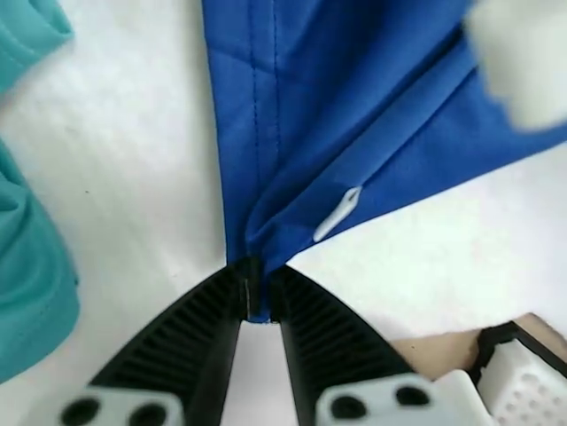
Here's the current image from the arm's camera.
The distance from the camera to pixel (477, 400) comes out to 18cm.
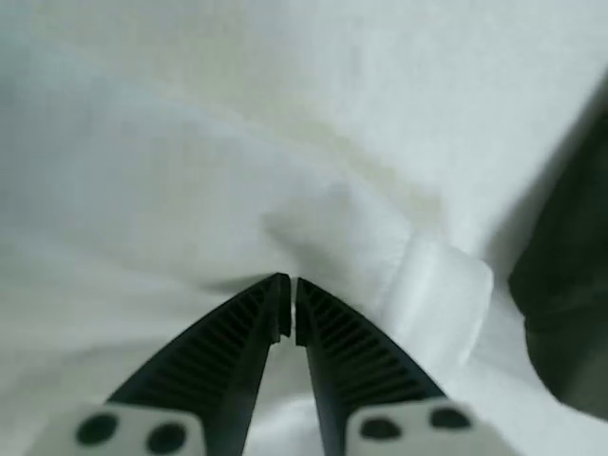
The distance from the camera to pixel (193, 100) comes out to 12cm.
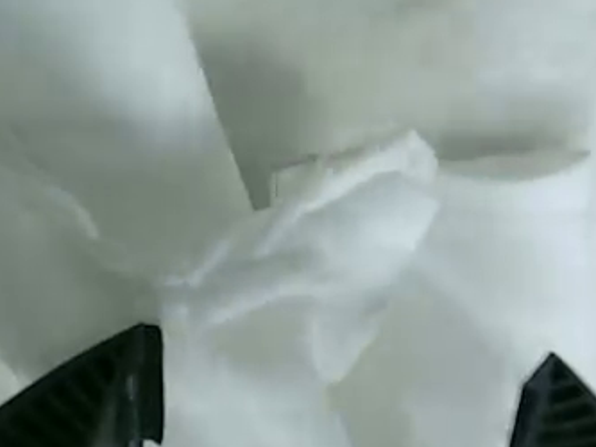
The distance from the camera to pixel (170, 195) comes out to 15cm.
